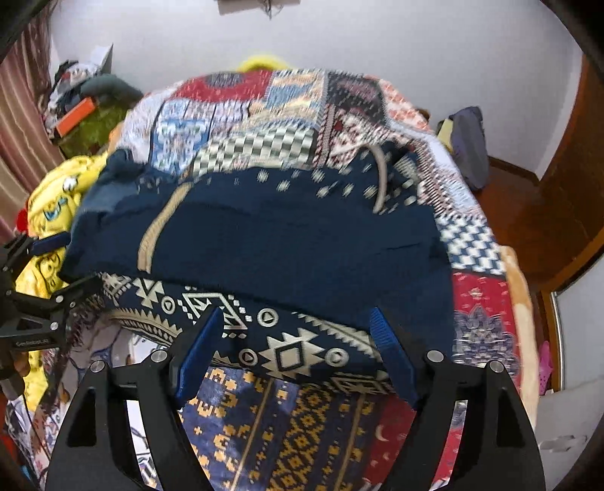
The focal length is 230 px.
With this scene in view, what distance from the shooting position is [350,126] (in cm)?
36.1

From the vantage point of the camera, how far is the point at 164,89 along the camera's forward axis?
441 mm

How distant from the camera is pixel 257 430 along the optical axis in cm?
11.9

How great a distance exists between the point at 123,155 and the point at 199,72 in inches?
41.25

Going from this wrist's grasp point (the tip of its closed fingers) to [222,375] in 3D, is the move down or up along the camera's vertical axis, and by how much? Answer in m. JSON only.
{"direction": "down", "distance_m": 0.050}

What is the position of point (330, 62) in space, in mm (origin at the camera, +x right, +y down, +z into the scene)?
(182, -961, 881)

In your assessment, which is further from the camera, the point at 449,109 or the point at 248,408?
the point at 449,109

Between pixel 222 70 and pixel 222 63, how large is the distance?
4.6 cm

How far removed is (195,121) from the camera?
0.406 metres

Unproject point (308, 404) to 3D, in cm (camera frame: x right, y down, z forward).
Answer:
(0.9, 10.2, 13.3)

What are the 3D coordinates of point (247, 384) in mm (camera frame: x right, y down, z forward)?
(-32, 90, 139)

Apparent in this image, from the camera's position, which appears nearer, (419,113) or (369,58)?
(419,113)

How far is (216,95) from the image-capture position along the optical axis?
0.436 meters

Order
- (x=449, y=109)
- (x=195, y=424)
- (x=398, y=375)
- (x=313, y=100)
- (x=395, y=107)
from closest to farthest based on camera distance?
1. (x=398, y=375)
2. (x=195, y=424)
3. (x=313, y=100)
4. (x=395, y=107)
5. (x=449, y=109)

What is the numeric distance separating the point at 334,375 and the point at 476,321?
155 mm

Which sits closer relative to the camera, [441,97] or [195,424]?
[195,424]

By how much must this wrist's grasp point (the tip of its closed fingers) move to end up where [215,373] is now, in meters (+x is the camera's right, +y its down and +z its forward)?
(-0.057, 0.049, 0.013)

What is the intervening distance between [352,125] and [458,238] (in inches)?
10.40

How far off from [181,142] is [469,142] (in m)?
1.282

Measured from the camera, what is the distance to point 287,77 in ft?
1.557

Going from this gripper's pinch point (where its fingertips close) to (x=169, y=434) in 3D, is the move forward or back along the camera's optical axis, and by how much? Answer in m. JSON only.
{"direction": "back", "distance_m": 0.089}

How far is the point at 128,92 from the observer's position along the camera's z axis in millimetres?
905

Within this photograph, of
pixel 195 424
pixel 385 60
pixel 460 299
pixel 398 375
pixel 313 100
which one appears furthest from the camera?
pixel 385 60

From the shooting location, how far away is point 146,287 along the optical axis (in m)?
0.134

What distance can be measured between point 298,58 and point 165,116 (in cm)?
89.6

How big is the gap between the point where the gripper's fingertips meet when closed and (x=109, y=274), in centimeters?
14.6

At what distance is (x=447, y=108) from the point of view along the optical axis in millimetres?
937
